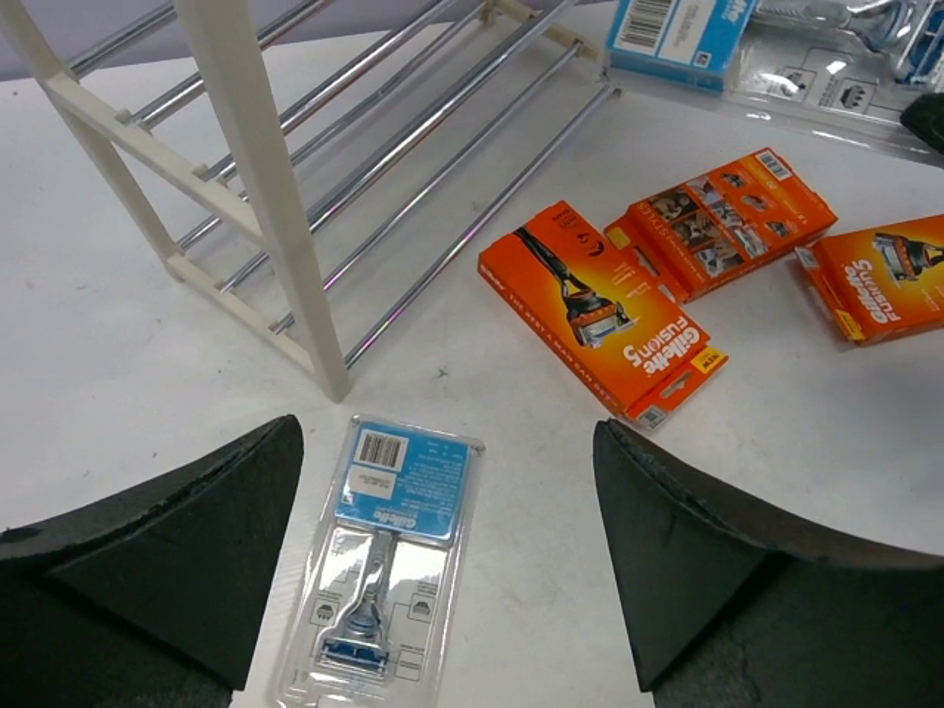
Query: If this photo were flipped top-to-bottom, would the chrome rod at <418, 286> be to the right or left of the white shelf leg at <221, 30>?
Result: Right
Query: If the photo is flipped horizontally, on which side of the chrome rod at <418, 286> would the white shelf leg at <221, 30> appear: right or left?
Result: Right
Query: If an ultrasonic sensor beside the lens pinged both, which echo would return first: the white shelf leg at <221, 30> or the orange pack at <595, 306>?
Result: The white shelf leg
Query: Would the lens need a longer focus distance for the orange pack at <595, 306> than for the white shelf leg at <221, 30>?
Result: Yes
